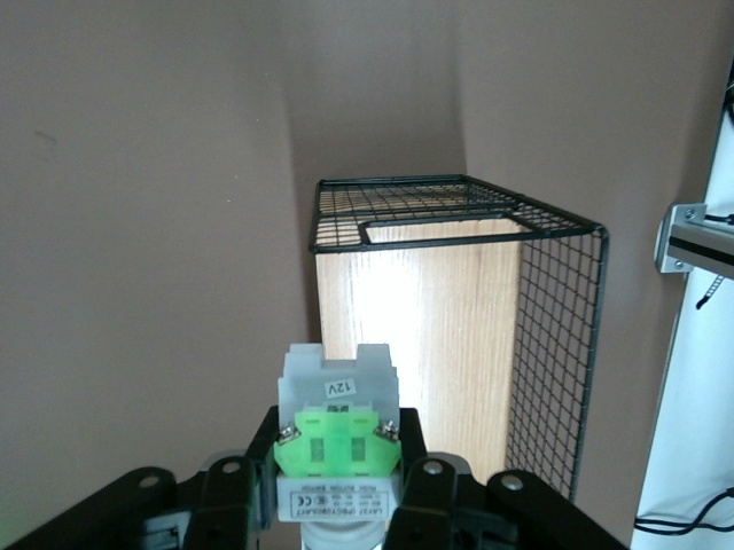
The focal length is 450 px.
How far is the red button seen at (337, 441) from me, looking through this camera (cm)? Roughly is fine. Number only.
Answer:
13
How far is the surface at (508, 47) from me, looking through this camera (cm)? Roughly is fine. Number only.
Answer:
43
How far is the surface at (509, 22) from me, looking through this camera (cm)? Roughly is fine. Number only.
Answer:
42
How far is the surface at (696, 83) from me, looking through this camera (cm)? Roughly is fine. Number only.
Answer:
46
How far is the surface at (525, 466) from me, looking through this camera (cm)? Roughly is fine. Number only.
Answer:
48
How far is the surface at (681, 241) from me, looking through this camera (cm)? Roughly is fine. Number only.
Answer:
49
